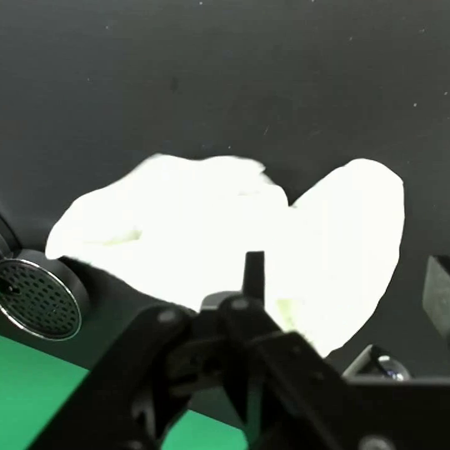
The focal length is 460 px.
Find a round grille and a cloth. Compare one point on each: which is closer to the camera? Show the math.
Round grille: at (39, 294), depth: about 39.8 cm
Cloth: at (166, 229), depth: about 34.8 cm
Depths: 34.8 < 39.8
Closer to the camera: cloth
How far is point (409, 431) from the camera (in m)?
0.082
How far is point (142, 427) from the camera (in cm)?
8.9
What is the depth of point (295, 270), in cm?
33.8
